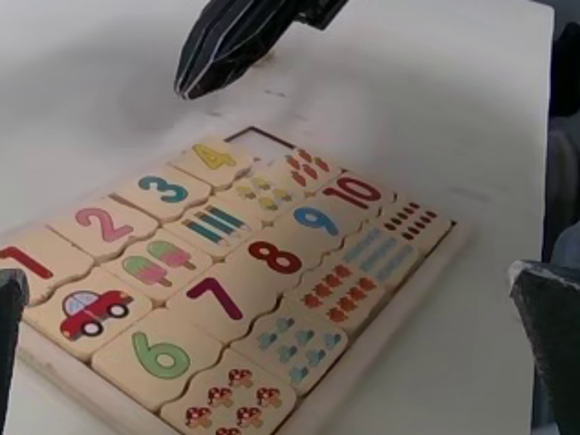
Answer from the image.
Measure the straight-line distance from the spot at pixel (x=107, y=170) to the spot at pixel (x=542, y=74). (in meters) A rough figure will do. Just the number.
0.40

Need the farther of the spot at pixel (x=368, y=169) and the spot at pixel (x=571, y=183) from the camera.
spot at pixel (x=571, y=183)

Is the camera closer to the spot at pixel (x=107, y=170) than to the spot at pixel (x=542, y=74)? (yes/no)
Yes.

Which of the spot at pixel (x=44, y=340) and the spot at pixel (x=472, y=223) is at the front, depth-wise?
spot at pixel (x=44, y=340)

